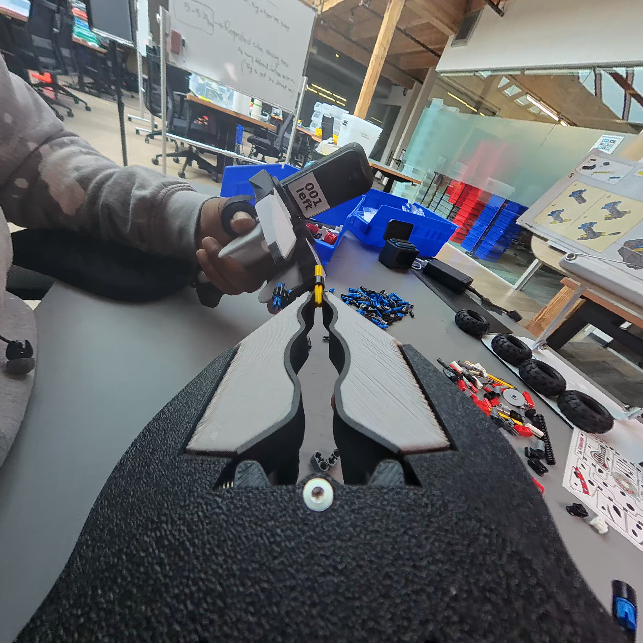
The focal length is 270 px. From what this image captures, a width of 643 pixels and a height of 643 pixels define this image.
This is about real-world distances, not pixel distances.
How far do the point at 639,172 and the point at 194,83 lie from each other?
3001 millimetres

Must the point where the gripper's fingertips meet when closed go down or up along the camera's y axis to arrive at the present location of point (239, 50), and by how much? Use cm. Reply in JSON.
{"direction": "up", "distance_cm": 182.1}

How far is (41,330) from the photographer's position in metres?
0.217

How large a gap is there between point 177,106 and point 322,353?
346.2 centimetres

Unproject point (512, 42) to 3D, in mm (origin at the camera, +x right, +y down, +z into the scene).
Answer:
(2658, -3888, 3753)

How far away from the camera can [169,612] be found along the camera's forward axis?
0.127 ft

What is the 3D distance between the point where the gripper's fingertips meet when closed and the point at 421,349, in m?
0.268

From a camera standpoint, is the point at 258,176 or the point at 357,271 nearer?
the point at 258,176

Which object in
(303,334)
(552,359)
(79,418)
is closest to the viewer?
(303,334)

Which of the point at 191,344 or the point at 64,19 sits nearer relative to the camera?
the point at 191,344

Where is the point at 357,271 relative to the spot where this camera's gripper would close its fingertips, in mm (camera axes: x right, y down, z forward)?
(70, -83, 378)

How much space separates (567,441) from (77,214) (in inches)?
23.07

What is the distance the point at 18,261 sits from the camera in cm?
26.1

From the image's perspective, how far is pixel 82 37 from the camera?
12.442 ft

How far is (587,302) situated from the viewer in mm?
1433

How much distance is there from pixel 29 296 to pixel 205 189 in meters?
0.463

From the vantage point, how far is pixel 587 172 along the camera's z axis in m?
0.386

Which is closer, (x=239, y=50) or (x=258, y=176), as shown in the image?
(x=258, y=176)

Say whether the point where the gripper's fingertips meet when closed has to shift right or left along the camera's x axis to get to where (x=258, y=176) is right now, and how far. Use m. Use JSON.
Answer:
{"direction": "left", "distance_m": 0.048}

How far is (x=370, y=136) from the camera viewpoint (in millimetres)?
4056

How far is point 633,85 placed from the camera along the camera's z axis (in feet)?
10.103

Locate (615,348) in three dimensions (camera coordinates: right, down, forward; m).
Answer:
(3.155, 0.286, 2.899)

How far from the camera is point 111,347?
22.5cm

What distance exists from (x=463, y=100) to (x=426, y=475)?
6.661m

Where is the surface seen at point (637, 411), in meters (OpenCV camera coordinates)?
(0.424, 0.120, 0.361)

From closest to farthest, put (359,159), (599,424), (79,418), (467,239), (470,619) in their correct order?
(470,619) → (79,418) → (359,159) → (599,424) → (467,239)

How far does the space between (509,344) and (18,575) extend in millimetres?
514
